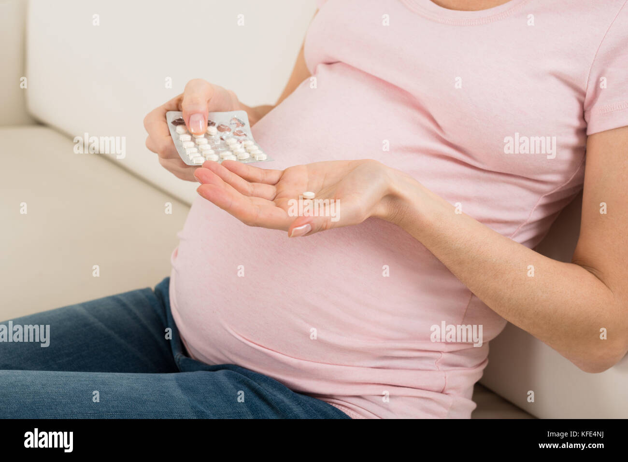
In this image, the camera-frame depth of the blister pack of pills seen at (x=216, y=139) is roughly 72 cm.
